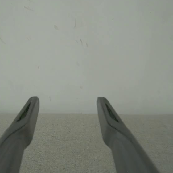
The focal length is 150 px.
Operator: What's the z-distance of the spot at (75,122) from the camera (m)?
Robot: ~0.415 m
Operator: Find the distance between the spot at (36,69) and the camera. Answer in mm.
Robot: ~534 mm
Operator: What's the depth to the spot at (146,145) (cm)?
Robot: ~33.5 cm
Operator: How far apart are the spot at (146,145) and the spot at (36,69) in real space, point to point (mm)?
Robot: ~410 mm
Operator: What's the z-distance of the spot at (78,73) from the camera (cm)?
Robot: ~53.7 cm
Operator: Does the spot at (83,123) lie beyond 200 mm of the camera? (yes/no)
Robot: yes
